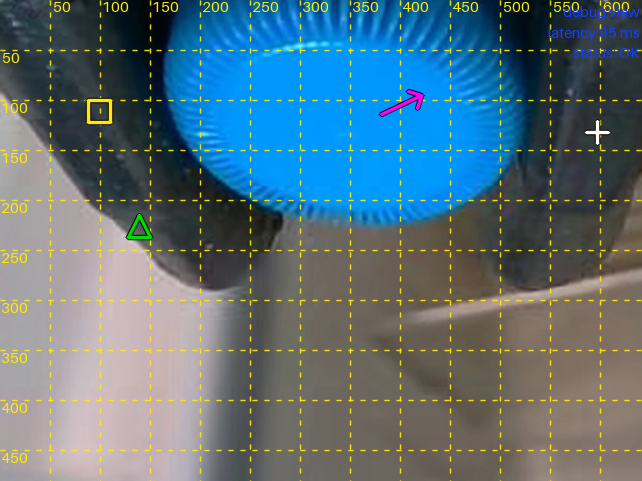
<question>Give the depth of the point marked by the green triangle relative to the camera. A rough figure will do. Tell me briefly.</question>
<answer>Around 3 inches.</answer>
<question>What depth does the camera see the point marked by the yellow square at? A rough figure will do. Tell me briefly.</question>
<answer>Estimated at 3 inches.</answer>
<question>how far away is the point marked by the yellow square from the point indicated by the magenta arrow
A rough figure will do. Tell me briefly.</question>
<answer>1 inch</answer>
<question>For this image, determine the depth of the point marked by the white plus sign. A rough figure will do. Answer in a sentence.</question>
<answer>It's roughly 3 inches from the lens.</answer>
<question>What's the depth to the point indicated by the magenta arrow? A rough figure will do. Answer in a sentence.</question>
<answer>It's 3 inches away.</answer>
